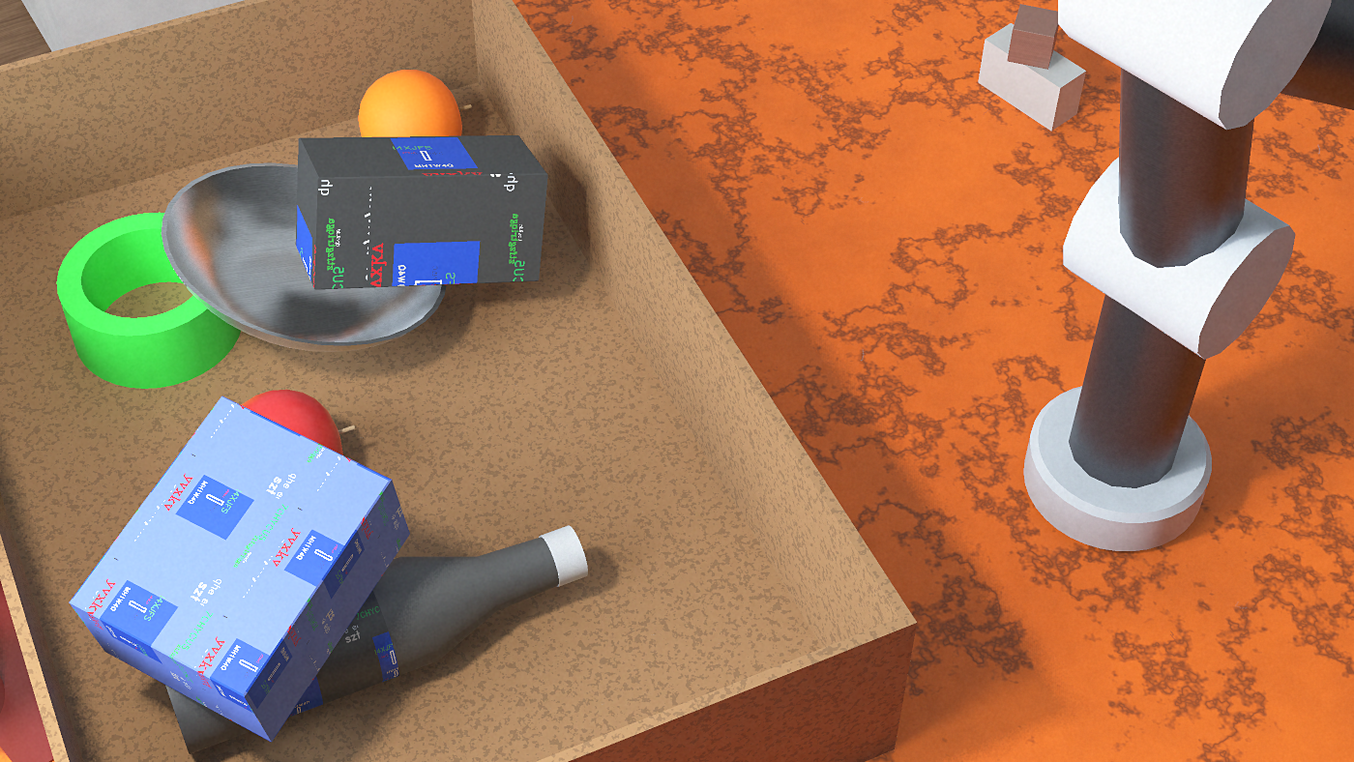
1. depth of the bowl at (x=266, y=270)
(A) 0.23 metres (B) 0.70 metres (C) 1.23 metres (D) 0.40 metres
(C)
2. Compared with the cube at (x=1033, y=37), is pixel (x=1033, y=471) farther from the camera?
(A) Yes (B) No
(B)
3. Measured from the camera, is pixel (x=73, y=570) farther than pixel (x=1065, y=94)?
(A) No (B) Yes
(A)
4. How far does the camera sit from the block at (x=1031, y=83)?
(A) 1.38 metres (B) 0.63 metres (C) 0.93 metres (D) 0.42 metres
(A)
5. Depth ordering question: pixel (x=952, y=761) in front of pixel (x=581, y=279) relative to the camera?
(A) No (B) Yes
(B)
